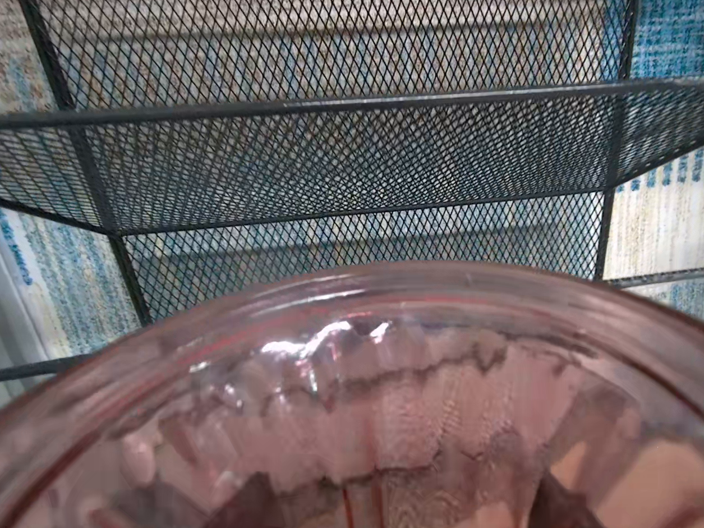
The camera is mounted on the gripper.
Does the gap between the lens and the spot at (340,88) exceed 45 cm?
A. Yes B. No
B.
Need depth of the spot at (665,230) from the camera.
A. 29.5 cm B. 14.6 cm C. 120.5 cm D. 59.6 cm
A.
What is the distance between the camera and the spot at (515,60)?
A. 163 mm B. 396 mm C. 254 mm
C.
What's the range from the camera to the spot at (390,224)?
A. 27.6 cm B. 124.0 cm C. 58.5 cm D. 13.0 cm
A.
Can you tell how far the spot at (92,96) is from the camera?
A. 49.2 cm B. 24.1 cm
B.
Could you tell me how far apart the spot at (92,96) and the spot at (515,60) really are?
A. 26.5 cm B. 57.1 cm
A.
